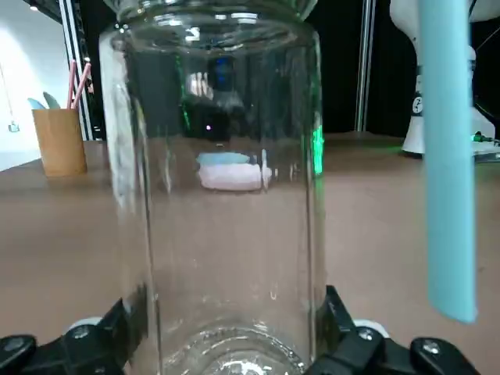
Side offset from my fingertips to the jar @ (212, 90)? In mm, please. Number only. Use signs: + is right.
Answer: -5
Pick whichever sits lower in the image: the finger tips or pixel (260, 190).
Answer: the finger tips
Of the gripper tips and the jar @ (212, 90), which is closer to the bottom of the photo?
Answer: the gripper tips
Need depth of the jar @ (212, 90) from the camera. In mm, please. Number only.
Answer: 106
